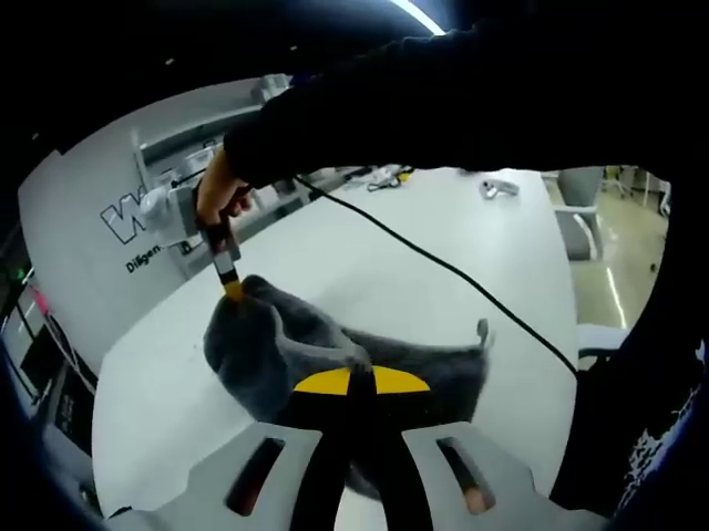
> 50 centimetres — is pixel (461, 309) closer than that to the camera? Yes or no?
yes
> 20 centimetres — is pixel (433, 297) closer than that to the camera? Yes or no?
no
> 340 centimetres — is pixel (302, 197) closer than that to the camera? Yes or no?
yes
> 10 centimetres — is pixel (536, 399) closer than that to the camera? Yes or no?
no
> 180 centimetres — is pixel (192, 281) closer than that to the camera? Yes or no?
yes
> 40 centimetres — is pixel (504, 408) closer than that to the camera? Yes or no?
yes
